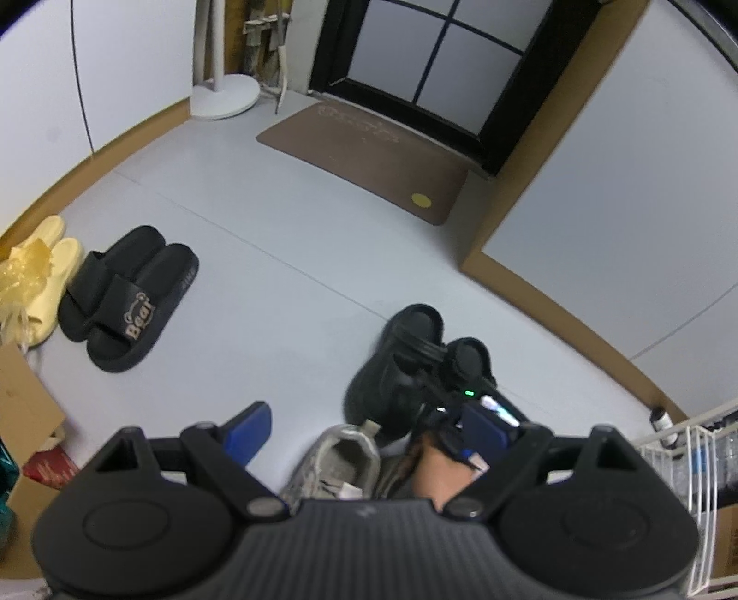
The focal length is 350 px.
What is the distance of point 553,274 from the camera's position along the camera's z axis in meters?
0.626

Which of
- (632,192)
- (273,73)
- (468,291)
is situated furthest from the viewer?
(273,73)

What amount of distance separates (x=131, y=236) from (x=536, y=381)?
2.937ft

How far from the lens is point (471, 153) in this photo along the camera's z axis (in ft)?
3.246

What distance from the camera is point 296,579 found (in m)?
0.040

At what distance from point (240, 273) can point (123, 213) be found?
0.350 m

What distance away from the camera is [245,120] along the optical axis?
2.839 feet

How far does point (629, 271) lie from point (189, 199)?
0.947 metres

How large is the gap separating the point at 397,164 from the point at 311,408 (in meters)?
0.733

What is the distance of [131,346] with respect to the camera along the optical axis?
452 millimetres

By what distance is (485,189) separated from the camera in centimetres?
97.6

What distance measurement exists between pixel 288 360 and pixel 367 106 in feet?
3.060

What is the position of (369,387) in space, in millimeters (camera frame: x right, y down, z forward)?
(7, 96, 510)

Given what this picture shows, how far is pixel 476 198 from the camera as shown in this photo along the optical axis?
935 millimetres

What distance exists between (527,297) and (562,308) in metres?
0.087

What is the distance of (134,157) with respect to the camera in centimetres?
69.2

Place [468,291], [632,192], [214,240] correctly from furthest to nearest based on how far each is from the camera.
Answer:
[468,291] → [214,240] → [632,192]

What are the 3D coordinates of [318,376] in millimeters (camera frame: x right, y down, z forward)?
(-77, 87, 557)

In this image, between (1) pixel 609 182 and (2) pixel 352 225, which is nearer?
(1) pixel 609 182

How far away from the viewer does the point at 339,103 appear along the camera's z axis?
1014 mm

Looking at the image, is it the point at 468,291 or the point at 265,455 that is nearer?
the point at 265,455

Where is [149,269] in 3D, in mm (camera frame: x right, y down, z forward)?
(-387, -97, 518)

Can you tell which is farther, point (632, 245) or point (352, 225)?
point (352, 225)
